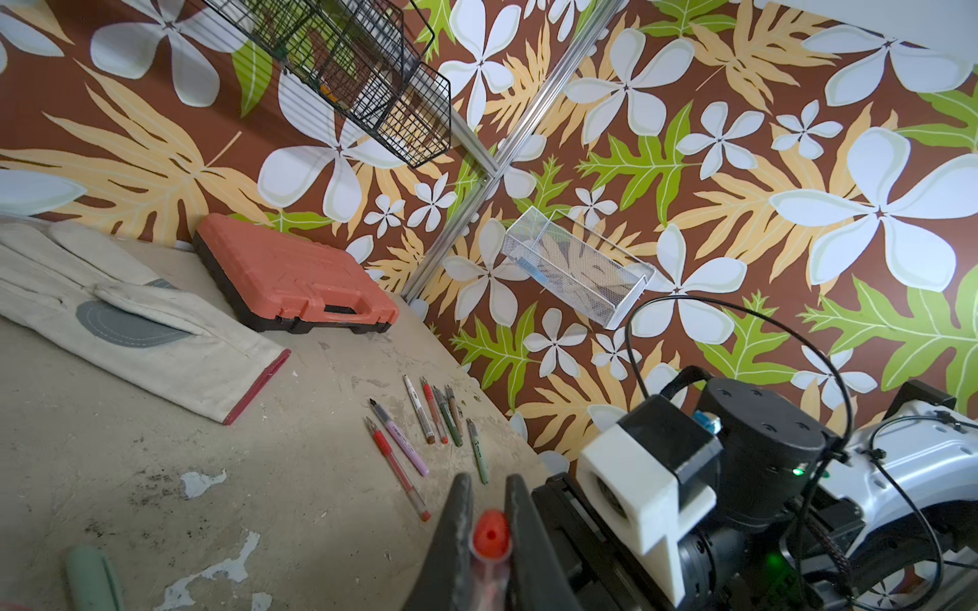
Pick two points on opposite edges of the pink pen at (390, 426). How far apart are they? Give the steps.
Real size ≈ 12.2 cm
Edge pixels: (370, 398), (427, 475)
Apparent size = √((427 - 370)² + (475 - 398)²) = 96 px
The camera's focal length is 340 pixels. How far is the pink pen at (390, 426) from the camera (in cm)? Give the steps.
Depth = focal length × real size / apparent size = 340 × 12.2 / 96 = 43.2 cm
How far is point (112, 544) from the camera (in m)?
0.210
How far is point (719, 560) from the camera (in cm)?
19.2
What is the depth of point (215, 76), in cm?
40.8
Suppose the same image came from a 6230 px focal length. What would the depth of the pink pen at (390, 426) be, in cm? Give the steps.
Depth = focal length × real size / apparent size = 6230 × 12.2 / 96 = 791.7 cm
